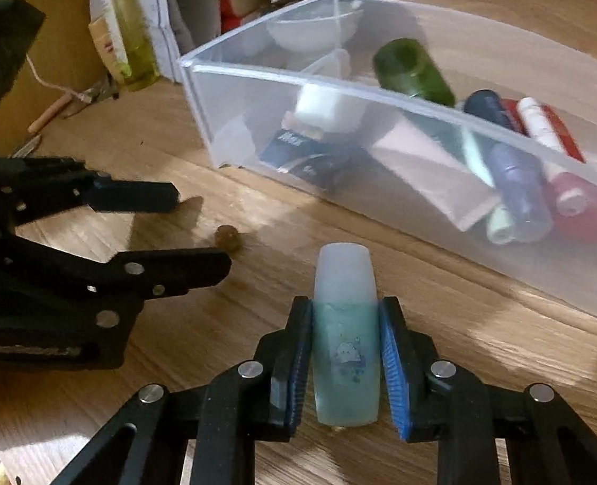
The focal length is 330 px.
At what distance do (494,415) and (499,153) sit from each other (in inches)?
3.13

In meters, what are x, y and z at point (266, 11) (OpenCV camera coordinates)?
(-0.040, -0.229, 0.268)

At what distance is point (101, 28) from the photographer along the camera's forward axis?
27.7 centimetres

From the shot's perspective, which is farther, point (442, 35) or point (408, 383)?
point (442, 35)

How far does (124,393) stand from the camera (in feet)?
0.42

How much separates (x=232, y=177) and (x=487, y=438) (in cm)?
19.1

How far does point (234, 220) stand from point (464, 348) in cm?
13.4

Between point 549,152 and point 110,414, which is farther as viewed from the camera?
point 110,414

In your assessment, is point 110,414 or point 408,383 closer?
point 408,383

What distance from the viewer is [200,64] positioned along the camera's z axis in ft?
0.47

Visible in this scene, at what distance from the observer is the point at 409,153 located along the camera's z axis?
11.5 cm

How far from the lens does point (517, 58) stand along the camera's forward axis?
167mm

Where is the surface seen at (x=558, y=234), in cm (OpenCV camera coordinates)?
(9.7, -0.2, 9.5)

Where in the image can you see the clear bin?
[454, 198]

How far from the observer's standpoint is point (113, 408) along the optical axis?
12.3 cm

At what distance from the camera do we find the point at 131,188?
0.17 metres

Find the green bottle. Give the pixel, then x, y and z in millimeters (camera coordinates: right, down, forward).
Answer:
[412, 75], at (67, -102, 171)

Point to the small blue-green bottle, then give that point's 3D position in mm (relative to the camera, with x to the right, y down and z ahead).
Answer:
(346, 341), at (15, 33, 105)

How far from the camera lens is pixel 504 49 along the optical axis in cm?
16.9

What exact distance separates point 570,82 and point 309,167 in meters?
0.20
